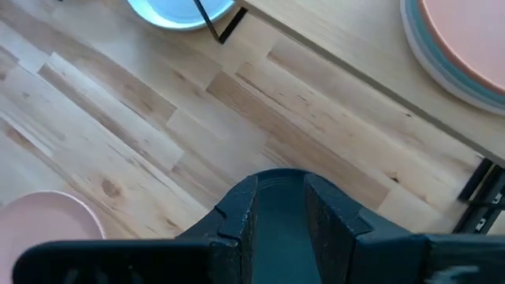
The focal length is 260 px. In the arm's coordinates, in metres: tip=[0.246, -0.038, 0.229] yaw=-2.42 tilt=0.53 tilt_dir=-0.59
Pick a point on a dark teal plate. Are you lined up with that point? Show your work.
Dark teal plate: pixel (278, 189)
Going straight down, the gripper lands at: (291, 182)
Offset right in the image ≈ -0.018 m
Offset up in the image ≈ -0.010 m
Image right, in the arm's axes = (cos(yaw), sin(yaw)) = (cos(-2.42), sin(-2.42)) = (-0.751, -0.661)
Image up, in the arm's axes = (-sin(yaw), cos(yaw)) = (0.661, -0.751)
Move = offset right * image right + offset up * image up = -0.018 * (-0.751, -0.661) + (-0.010) * (0.661, -0.751) = (0.007, 0.019) m
Target = tip + move = (0.246, -0.038) + (0.007, 0.019) = (0.253, -0.019) m
Length of the move = sqrt(0.007^2 + 0.019^2) = 0.02025 m
Lined up (within 0.02 m)? 0.02025 >= 0.02, so no
